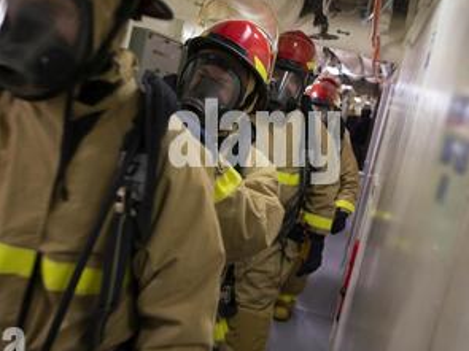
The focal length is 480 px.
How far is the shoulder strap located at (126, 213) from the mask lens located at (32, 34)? Close to 343 mm.
